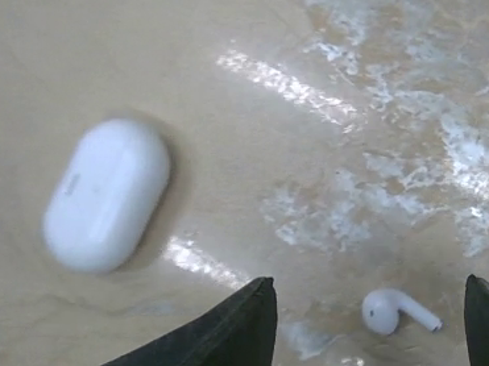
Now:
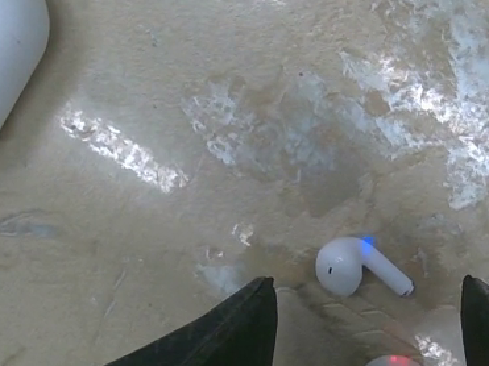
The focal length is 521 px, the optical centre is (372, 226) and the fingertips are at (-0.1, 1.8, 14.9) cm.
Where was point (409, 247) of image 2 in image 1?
[434, 292]
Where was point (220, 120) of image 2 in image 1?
[284, 213]
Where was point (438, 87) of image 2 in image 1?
[438, 167]
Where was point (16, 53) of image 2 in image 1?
[149, 186]
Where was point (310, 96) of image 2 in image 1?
[345, 187]
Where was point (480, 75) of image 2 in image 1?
[469, 153]
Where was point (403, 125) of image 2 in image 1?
[417, 198]
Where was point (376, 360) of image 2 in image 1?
out of view
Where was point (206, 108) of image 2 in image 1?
[273, 206]
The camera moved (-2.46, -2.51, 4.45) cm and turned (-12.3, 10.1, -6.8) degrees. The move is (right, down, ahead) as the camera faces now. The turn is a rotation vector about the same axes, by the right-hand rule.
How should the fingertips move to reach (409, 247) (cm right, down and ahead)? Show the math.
Same point in image 1: (434, 292)
Lens distortion: small
Without the rotation = (434, 292) rotated by (12.3, -10.1, 6.8) degrees = (340, 181)
Parallax in x = 340 − 409 = -69 px
Pixels from centre = 340 − 372 = -32 px
Depth = (focal length × move right − pixels from centre × move ahead) ÷ parallax = (521 × (-2.46) − (-32) × 4.45) ÷ (-69) = (-1281.66 − (-142.4)) ÷ (-69) = -1139.26 ÷ (-69) = 16.5 cm
Right of the camera = (x − centre x) × depth ÷ focal length = (409 − 372) × 16.5 ÷ 521 = 1.2 cm
Down from the camera = (y − centre y) × depth ÷ focal length = (247 − 226) × 16.5 ÷ 521 = 0.7 cm
From the fingertips = (right, down, depth) − fingertips = (1.2, 0.7, 16.5) − (-0.1, 1.8, 14.9) = (1.3, -1.1, 1.6) cm
Would the fingertips close on that exact spot? no
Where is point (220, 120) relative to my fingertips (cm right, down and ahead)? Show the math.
Same point in image 1: (284, 213)
Lens distortion: small
Without the rotation = (284, 213) rotated by (12.3, -10.1, 6.8) degrees = (190, 78)
Parallax in y = 78 − 120 = -42 px
Pixels from centre = 78 − 226 = -148 px
Depth = (focal length × move down − pixels from centre × move ahead) ÷ parallax = (521 × (-2.51) − (-148) × 4.45) ÷ (-42) = (-1307.71 − (-658.6)) ÷ (-42) = -649.11 ÷ (-42) = 15.5 cm
Right of the camera = (x − centre x) × depth ÷ focal length = (220 − 372) × 15.5 ÷ 521 = -4.5 cm
Down from the camera = (y − centre y) × depth ÷ focal length = (120 − 226) × 15.5 ÷ 521 = -3.2 cm
From the fingertips = (right, down, depth) − fingertips = (-4.5, -3.2, 15.5) − (-0.1, 1.8, 14.9) = (-4.4, -5.0, 0.6) cm
Would the fingertips close on that exact spot? no
